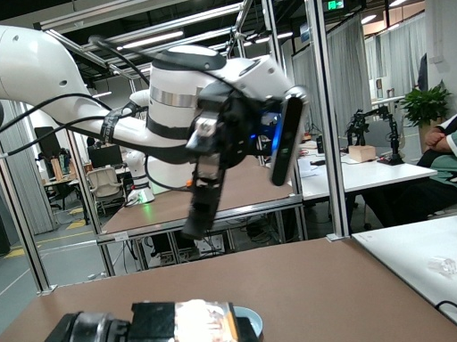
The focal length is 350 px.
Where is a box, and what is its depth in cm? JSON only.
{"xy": [361, 153], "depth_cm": 241.8}
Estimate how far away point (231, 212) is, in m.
1.924
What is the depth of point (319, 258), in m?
1.125
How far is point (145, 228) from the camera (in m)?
1.926
